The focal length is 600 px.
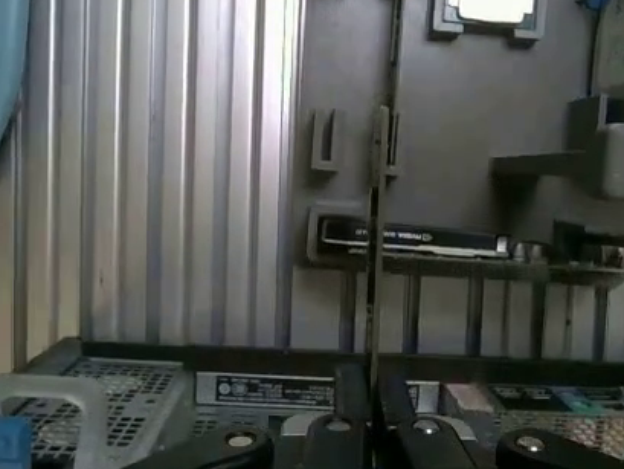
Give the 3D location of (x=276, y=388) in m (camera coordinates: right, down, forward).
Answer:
(-0.021, 0.091, 0.357)

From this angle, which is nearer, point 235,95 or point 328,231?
point 328,231

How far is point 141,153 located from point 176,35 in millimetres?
73

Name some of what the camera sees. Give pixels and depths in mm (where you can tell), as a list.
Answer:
- holder plate (440, 167): 356 mm
- ram (383, 145)

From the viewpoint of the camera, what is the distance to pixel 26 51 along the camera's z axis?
35.4cm

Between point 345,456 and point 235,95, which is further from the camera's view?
point 235,95

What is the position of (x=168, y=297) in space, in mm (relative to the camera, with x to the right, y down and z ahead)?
(-87, 38, 365)

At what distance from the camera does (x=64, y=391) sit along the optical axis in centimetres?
23.1

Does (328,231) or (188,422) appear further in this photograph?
(188,422)

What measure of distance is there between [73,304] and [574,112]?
319 mm

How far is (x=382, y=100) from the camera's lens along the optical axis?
1.152 feet

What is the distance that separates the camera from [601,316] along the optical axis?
37.6 centimetres

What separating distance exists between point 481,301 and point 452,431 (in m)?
0.273

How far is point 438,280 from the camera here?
0.372 meters

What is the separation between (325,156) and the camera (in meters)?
0.345

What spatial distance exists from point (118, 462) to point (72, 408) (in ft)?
0.200

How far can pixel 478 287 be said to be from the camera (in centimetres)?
37.3

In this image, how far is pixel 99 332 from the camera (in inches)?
14.38
